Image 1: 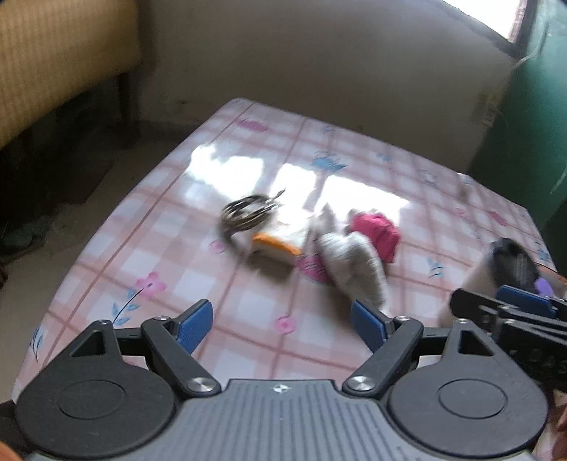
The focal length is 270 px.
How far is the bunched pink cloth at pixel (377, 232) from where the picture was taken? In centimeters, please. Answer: 29.5 centimeters
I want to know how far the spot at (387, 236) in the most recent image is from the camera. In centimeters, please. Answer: 29.0 centimeters
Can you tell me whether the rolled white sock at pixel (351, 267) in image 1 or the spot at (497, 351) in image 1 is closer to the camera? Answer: the spot at (497, 351) in image 1
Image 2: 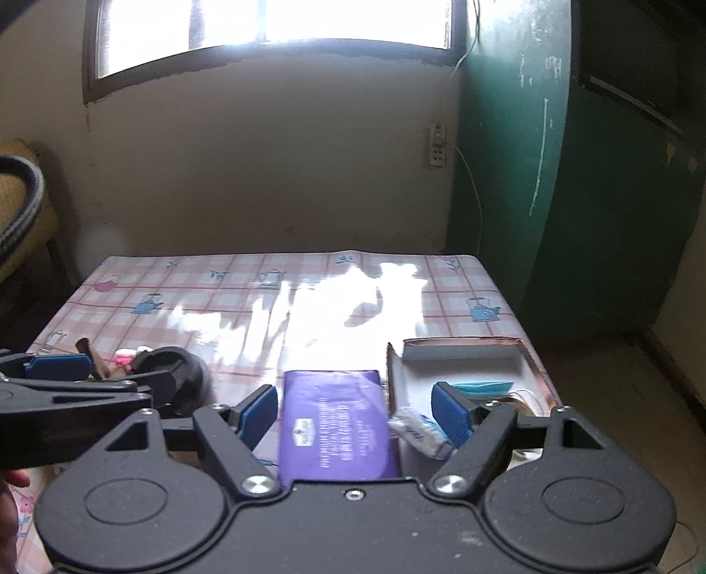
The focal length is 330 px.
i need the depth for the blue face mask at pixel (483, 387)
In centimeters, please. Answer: 32.3 centimeters
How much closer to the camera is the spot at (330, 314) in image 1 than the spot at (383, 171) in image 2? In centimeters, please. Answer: 79.5 centimeters
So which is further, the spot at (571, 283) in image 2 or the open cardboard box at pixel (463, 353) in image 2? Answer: the spot at (571, 283) in image 2
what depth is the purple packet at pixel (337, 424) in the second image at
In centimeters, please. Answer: 24.5 centimeters
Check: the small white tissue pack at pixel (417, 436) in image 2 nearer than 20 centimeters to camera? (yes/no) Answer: no
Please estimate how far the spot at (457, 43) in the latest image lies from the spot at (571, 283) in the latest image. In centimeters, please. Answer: 86.3 centimeters
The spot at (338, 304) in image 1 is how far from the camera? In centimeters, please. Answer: 25.8 centimeters
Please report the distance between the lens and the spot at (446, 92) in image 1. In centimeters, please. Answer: 84.7 centimeters
